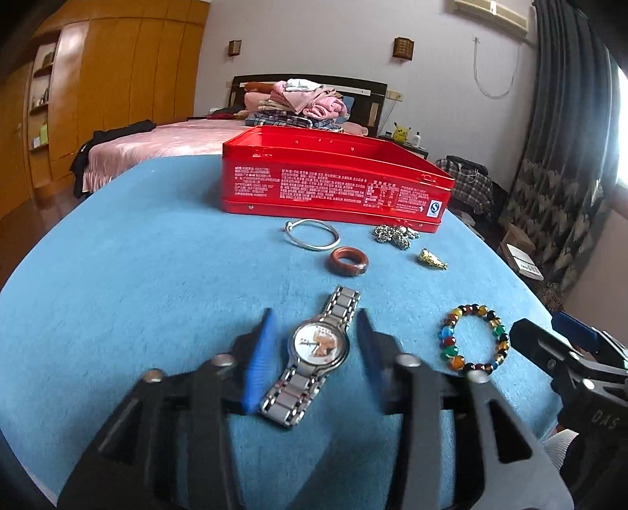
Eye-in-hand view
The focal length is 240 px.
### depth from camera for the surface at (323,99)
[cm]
approx. 120.8 cm

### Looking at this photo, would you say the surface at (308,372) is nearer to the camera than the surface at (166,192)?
yep

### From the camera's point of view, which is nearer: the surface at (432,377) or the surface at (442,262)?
the surface at (432,377)

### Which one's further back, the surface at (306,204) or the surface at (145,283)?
the surface at (306,204)

